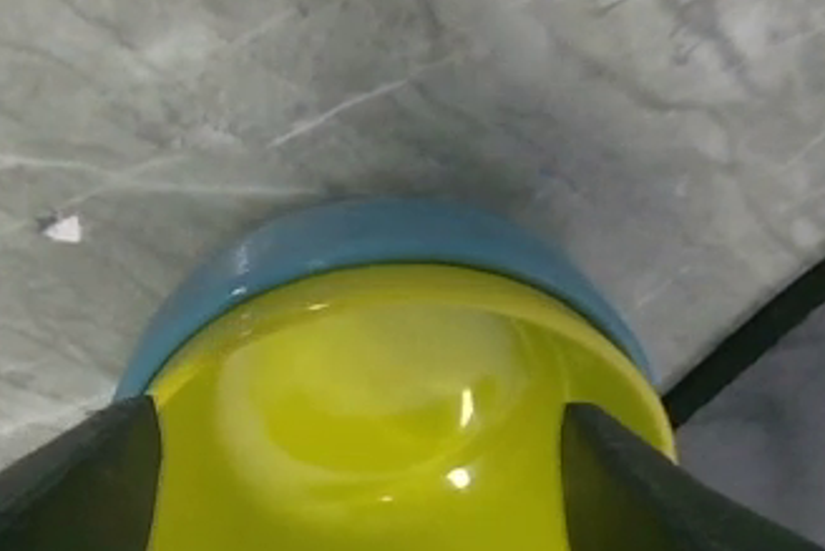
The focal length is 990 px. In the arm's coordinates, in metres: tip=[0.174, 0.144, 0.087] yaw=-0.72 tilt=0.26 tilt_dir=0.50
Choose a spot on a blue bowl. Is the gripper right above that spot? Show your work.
Blue bowl: at (345, 235)
Spot straight below the gripper: (338, 229)
Gap right in the picture: about 0.002 m
Gap up in the picture: about 0.007 m
Picture right, in the arm's axes = (cos(yaw), sin(yaw)) = (cos(-0.72), sin(-0.72)) = (0.752, -0.659)
Picture up, in the arm's axes = (-sin(yaw), cos(yaw)) = (0.659, 0.752)
Move = gap right * picture right + gap up * picture up = 0.002 * (0.752, -0.659) + 0.007 * (0.659, 0.752) = (0.006, 0.004) m
Target = tip + move = (0.174, 0.144) + (0.006, 0.004) = (0.180, 0.148) m
Distance to move = sqrt(0.006^2 + 0.004^2) = 0.007 m
Lined up (within 0.02 m)? 0.007 < 0.02, so yes
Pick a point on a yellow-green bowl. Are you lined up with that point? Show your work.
Yellow-green bowl: at (360, 529)
Spot straight below the gripper: (338, 229)
Gap right in the picture: about 0.003 m
Gap up in the picture: about -0.093 m
Picture right, in the arm's axes = (cos(yaw), sin(yaw)) = (cos(-0.72), sin(-0.72)) = (0.752, -0.659)
Picture up, in the arm's axes = (-sin(yaw), cos(yaw)) = (0.659, 0.752)
Move = gap right * picture right + gap up * picture up = 0.003 * (0.752, -0.659) + (-0.093) * (0.659, 0.752) = (-0.059, -0.072) m
Target = tip + move = (0.174, 0.144) + (-0.059, -0.072) = (0.115, 0.072) m
Distance to move = sqrt((-0.059)^2 + (-0.072)^2) = 0.093 m
Lined up (within 0.02 m)? 0.093 >= 0.02, so no
